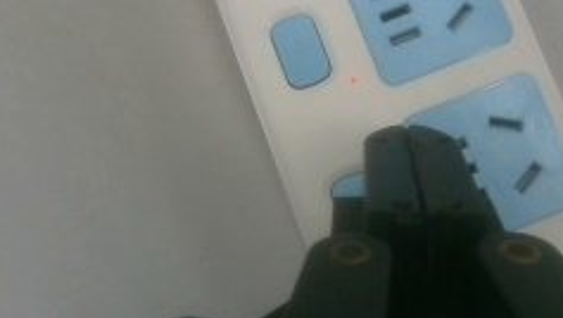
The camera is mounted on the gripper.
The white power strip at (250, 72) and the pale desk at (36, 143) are 7.9 cm apart.
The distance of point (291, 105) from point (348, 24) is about 2.4 cm.
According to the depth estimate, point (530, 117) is 11.5 cm from the camera.
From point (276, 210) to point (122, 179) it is 4.8 cm.
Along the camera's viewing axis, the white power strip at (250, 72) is 13.0 cm out.
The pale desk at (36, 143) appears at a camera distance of 17.0 cm.
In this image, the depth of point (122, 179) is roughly 16.5 cm.
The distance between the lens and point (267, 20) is 13.0 cm.
